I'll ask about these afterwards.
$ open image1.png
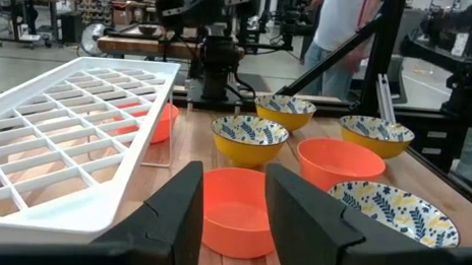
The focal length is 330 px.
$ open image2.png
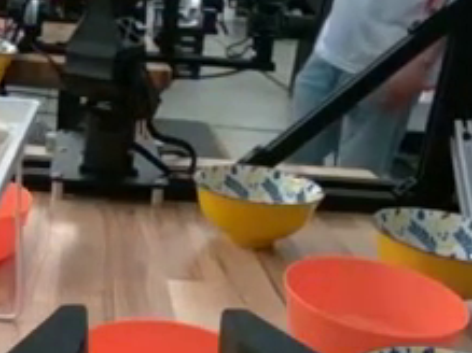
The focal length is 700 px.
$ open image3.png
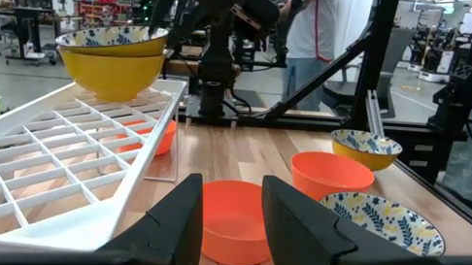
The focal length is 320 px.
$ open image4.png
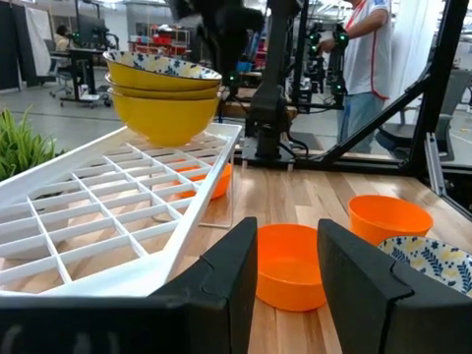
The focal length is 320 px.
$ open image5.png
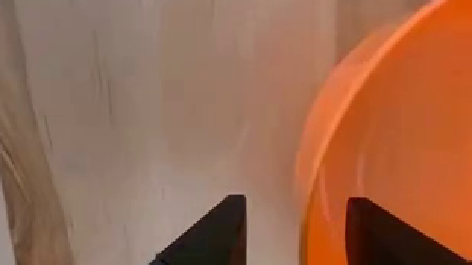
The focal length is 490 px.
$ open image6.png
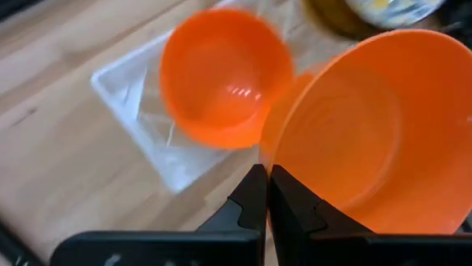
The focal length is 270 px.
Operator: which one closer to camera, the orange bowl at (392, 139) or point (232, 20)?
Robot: the orange bowl at (392, 139)
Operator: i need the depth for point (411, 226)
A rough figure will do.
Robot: 6 inches
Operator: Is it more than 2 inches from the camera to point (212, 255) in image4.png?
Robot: yes
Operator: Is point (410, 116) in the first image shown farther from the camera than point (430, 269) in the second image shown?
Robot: yes
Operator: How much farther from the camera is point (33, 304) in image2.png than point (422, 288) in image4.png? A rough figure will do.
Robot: 16 inches
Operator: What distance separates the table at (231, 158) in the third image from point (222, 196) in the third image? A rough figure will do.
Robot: 6 inches
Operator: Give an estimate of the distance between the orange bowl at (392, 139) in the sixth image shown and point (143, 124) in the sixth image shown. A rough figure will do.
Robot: 9 inches
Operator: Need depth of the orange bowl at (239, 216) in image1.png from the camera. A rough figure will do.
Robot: 15 inches
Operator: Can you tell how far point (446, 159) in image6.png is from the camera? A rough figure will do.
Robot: 6 inches
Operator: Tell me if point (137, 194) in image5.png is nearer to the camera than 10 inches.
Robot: yes
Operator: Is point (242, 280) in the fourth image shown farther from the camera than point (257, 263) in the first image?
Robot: no
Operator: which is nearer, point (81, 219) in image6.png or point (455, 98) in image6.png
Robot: point (455, 98) in image6.png
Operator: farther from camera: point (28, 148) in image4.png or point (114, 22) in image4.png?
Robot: point (114, 22) in image4.png
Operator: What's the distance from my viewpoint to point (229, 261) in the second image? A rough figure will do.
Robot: 24 inches
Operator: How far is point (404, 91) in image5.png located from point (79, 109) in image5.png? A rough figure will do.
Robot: 4 inches
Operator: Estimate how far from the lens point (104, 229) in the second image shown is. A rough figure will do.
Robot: 25 inches
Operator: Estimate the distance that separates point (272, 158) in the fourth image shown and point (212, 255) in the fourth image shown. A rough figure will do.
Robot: 27 inches
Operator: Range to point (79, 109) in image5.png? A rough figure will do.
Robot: 5 inches
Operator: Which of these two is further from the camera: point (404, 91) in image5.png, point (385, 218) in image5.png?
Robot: point (404, 91) in image5.png
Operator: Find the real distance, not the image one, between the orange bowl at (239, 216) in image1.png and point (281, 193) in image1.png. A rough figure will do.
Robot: 12 inches
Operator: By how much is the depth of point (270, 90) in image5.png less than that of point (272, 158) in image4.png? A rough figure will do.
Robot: 24 inches
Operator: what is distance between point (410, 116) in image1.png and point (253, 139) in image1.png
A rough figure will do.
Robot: 16 inches
